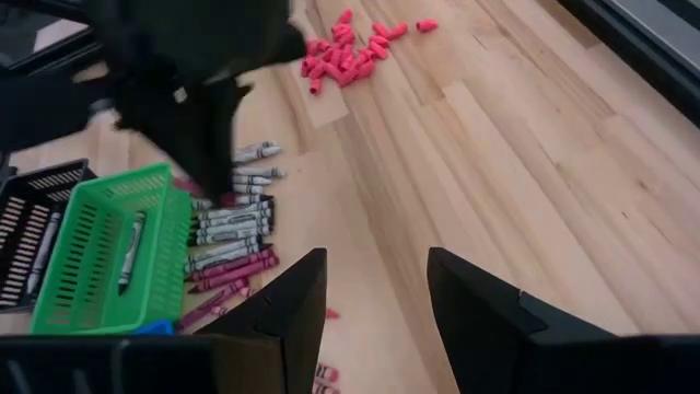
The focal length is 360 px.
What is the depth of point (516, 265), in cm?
27.3
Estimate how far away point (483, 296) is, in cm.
7.4
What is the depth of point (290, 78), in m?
0.429
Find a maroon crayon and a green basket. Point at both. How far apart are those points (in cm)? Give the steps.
Maroon crayon: pixel (248, 269), depth ≈ 32.3 cm
Green basket: pixel (81, 306), depth ≈ 33.2 cm
Gap in the image plane ≈ 16.6 cm
Depth gap = 33.2 - 32.3 = 0.9 cm
Total distance = √(gap in the image plane² + depth gap²) = √(16.6² + 0.9²) = 16.6 cm
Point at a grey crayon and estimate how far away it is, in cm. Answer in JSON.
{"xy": [42, 255], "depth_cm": 39.1}
